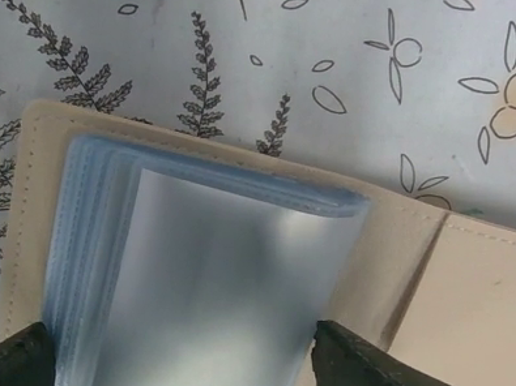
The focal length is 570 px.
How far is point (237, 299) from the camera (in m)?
0.134
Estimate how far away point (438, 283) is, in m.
0.147
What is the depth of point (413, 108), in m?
0.137
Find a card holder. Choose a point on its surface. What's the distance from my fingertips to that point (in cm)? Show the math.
Where the fingertips would meet: pixel (183, 335), depth ≈ 14.9 cm
Card holder: pixel (203, 245), depth ≈ 12.7 cm
Ahead = object depth - fingertip depth = 12.7 - 14.9 = -2.2 cm
Right of the fingertips ≈ 0.4 cm
Down from the fingertips ≈ -2.3 cm
Total distance = √(ahead² + right² + down²) = √((-2.2)² + 0.4² + (-2.3)²) = 3.2 cm
